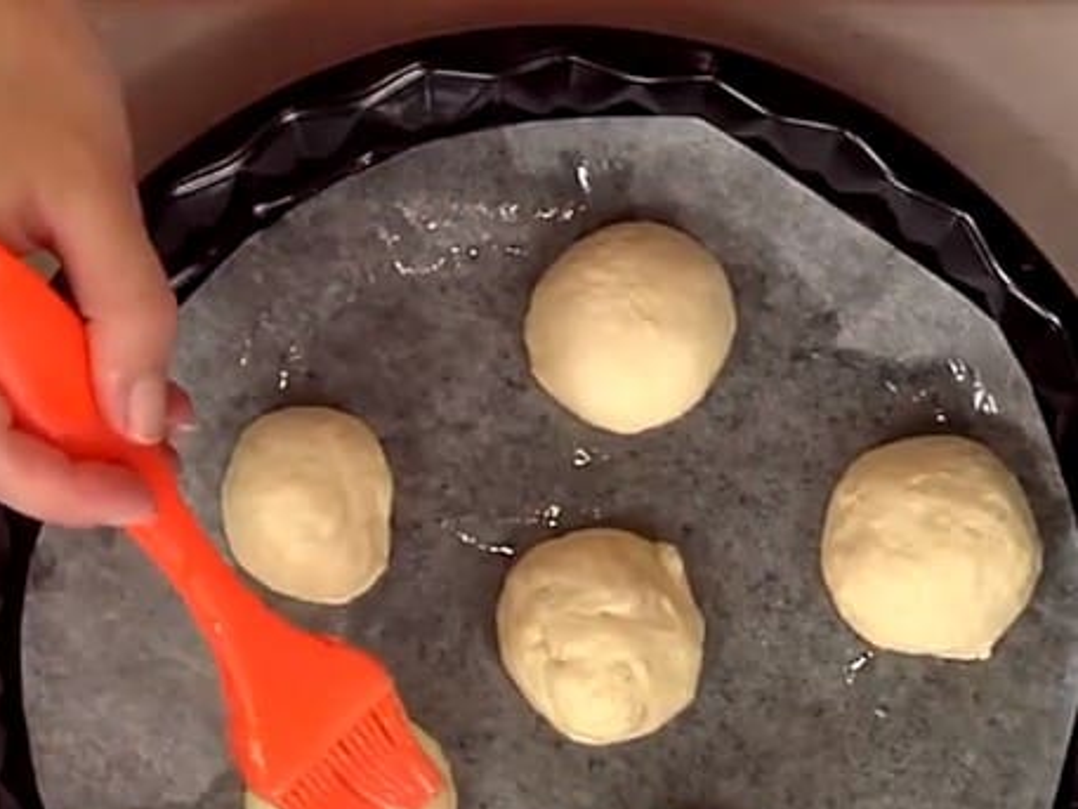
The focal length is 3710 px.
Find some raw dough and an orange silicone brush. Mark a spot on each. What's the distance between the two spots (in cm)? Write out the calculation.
Raw dough: at (930, 548), depth ≈ 87.1 cm
Orange silicone brush: at (263, 659), depth ≈ 82.6 cm
Difference across the image ≈ 15.9 cm
Depth difference = 87.1 - 82.6 = 4.5 cm
Total distance = √(difference across the image² + depth difference²) = √(15.9² + 4.5²) = 16.5 cm
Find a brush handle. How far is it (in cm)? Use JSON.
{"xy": [76, 423], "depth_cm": 75.4}
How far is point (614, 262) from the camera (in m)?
0.877
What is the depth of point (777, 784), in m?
0.889
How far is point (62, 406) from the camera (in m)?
0.750
